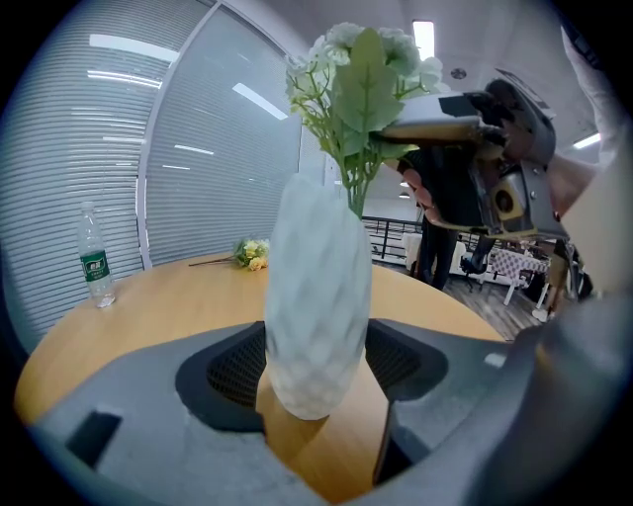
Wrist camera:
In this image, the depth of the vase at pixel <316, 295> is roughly 7 centimeters.
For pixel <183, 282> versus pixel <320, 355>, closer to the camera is pixel <320, 355>.
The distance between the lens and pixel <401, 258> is 319 centimeters.
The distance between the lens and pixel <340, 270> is 7 centimeters.
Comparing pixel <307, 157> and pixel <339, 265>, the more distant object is pixel <307, 157>.
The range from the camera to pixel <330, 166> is 178 centimeters.
